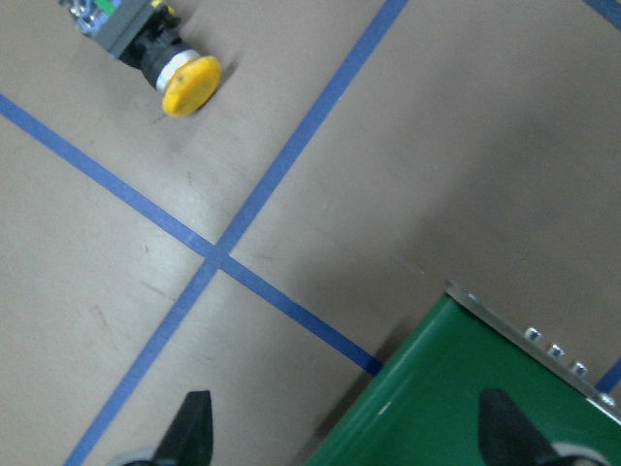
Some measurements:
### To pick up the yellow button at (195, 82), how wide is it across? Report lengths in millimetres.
37 millimetres

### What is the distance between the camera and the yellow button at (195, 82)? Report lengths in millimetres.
226 millimetres

